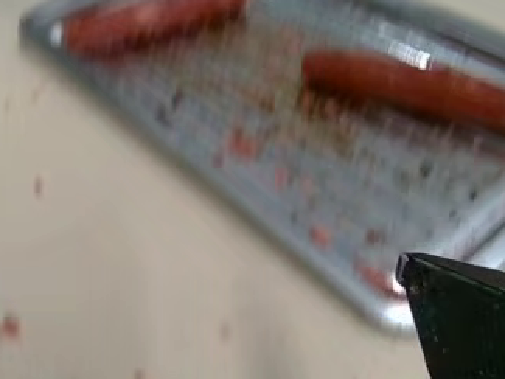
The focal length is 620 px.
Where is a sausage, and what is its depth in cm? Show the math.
Location: (443, 93)
Edges: (423, 114), (435, 67)
Size in the image = √((435 − 423)² + (114 − 67)²) = 49 px
Physical size ≈ 1.8 cm
Depth = focal length × physical size / size in the image = 620 × 1.8 / 49 = 22.8 cm
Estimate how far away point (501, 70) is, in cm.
26.6
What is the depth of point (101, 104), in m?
0.28
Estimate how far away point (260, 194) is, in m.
0.23
